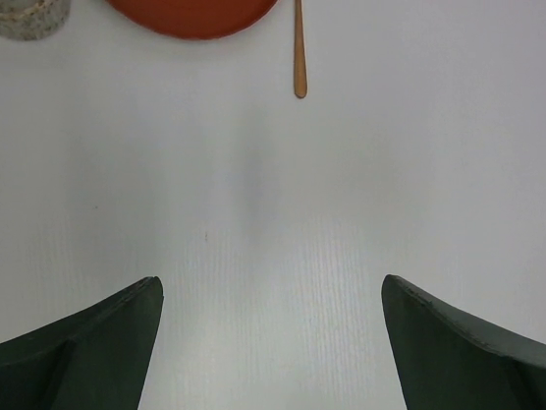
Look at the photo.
Q: So that the arms' paths don't cross, which object should the left-hand arm in the image handle, the fork handle near (299, 59) or the speckled cup near (18, 15)?
A: The speckled cup.
Q: If a laser pointer's dot moved from the fork handle near (299, 59) to the speckled cup near (18, 15) on a screen displaying this picture, would it travel right or left?
A: Left.
